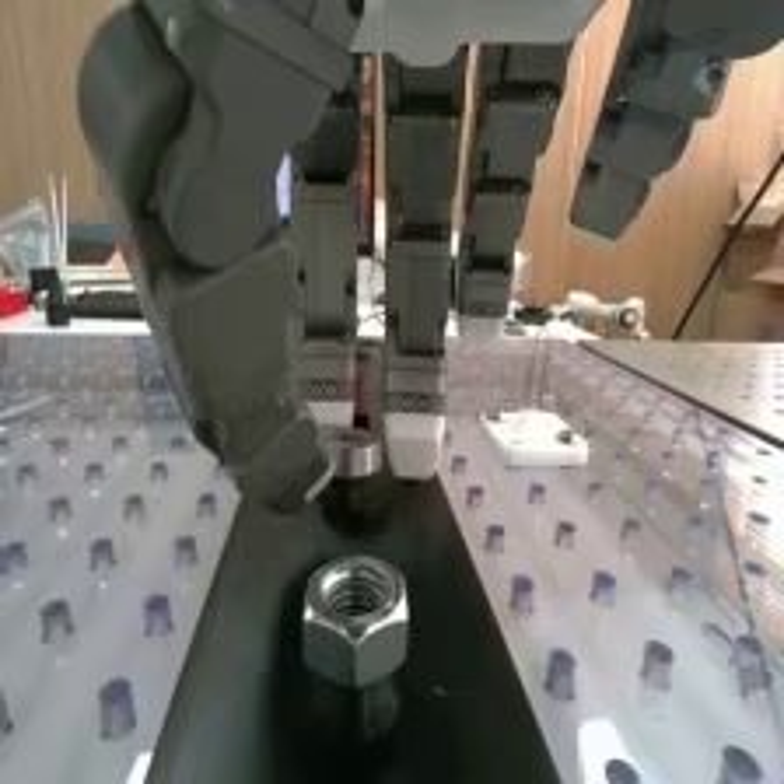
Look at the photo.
1. Were the two exactly the same model, which would appear tinier in this gripper's view, the hex nut at (355,621) or the bearing?
The bearing.
2. Which of the hex nut at (355,621) or the bearing would a wiper moving upward from the image's bottom border reach sooner?
The hex nut.
3. Discarding the one that sits higher in the picture, which of the bearing or the hex nut at (355,621) is kept?
The hex nut.
4. If a robot cleared objects in order of distance from the camera, nearest first, would the bearing be cleared before the hex nut at (355,621)?
No.
